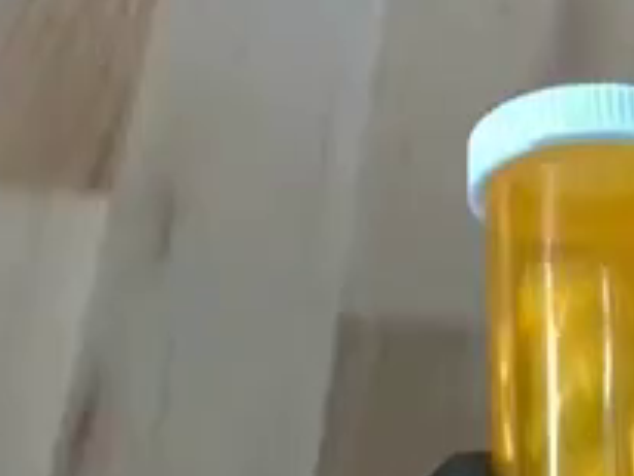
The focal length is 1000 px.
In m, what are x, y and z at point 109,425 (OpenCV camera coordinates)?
(-0.034, 0.032, 0.178)

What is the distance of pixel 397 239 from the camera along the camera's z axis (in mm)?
182

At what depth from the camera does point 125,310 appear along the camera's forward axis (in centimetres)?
18.6

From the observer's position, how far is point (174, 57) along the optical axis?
20.5cm

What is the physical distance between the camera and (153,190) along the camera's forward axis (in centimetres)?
19.4

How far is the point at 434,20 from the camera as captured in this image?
0.198 m

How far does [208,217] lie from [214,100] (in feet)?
0.079

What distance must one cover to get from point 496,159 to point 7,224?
11.6cm

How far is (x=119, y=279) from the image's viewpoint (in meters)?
0.189

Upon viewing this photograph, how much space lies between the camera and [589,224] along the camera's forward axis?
9.9 cm

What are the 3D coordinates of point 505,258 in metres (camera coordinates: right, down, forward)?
(0.020, 0.002, 0.104)

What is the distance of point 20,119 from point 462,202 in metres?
0.085

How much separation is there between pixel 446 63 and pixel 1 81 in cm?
8.5

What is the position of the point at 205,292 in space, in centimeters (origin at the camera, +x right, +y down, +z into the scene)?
(-1.9, 1.0, 18.5)

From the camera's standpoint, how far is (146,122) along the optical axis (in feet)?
0.657

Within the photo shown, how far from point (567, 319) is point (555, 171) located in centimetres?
1.6

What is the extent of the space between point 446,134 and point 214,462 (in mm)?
72

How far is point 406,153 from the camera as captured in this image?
188 millimetres
